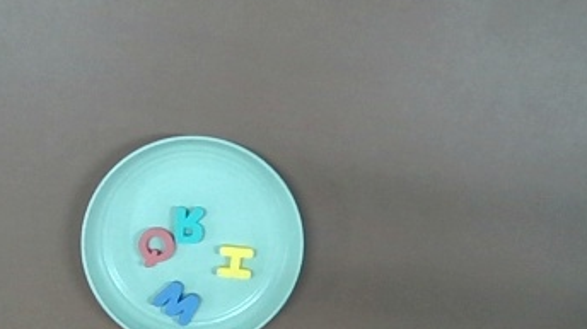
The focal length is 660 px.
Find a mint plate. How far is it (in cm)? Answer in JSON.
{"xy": [137, 193], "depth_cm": 60.7}
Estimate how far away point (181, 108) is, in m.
0.60
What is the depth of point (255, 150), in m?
0.61
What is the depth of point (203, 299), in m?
0.63
